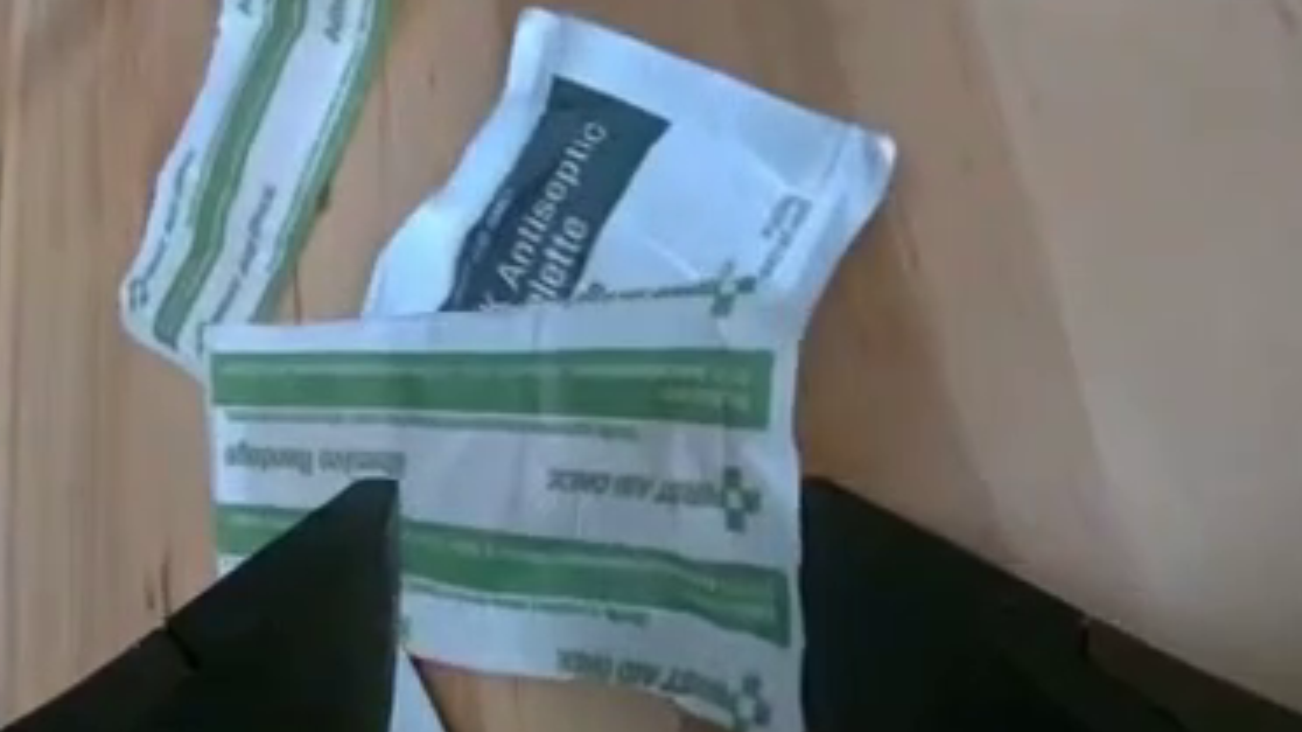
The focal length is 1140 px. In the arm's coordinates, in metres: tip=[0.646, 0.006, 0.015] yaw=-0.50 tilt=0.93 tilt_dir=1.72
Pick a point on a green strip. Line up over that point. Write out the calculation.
Green strip: at (512, 485)
Spot straight below the gripper: (655, 530)
Offset right in the image ≈ -0.018 m
Offset up in the image ≈ 0.006 m
Image right, in the arm's axes = (cos(yaw), sin(yaw)) = (cos(-0.50), sin(-0.50)) = (0.878, -0.479)
Image up, in the arm's axes = (-sin(yaw), cos(yaw)) = (0.479, 0.878)
Move = offset right × image right + offset up × image up = -0.018 × (0.878, -0.479) + 0.006 × (0.479, 0.878) = (-0.013, 0.014) m
New position = tip + move = (0.646, 0.006) + (-0.013, 0.014) = (0.633, 0.020) m
Length of the move = √((-0.013)² + 0.014²) = 0.019 m
Lined up already (within 0.02 m)? 0.019 < 0.02, so yes
